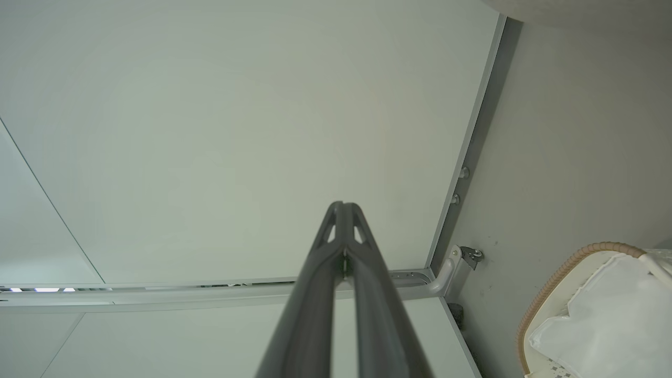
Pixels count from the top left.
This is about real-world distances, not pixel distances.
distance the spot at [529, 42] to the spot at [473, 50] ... 0.123 m.
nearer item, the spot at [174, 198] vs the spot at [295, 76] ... The spot at [295, 76].
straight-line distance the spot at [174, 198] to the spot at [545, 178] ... 0.914 m.
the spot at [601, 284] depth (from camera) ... 0.340 m.
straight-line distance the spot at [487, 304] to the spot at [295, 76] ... 0.805 m.
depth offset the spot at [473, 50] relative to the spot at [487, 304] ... -0.147 m.
